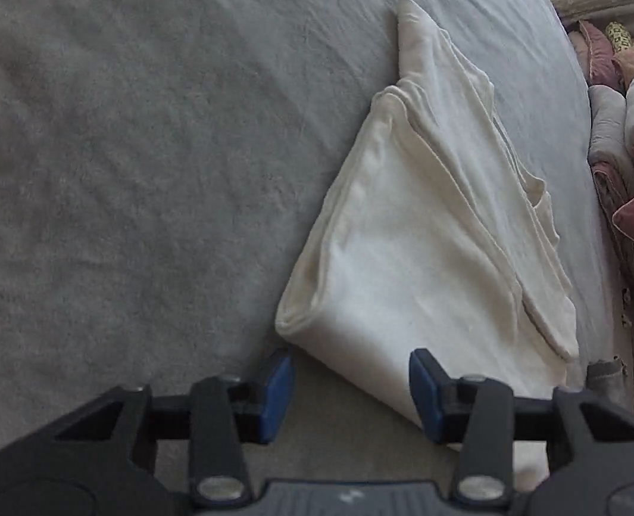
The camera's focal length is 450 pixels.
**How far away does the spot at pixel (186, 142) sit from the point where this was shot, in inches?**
6.0

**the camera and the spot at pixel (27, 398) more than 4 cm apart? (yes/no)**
yes

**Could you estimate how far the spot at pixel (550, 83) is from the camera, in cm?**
69.9

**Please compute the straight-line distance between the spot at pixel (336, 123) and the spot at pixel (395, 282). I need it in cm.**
8.5

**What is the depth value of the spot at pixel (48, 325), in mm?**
109

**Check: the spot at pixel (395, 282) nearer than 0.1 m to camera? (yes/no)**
no

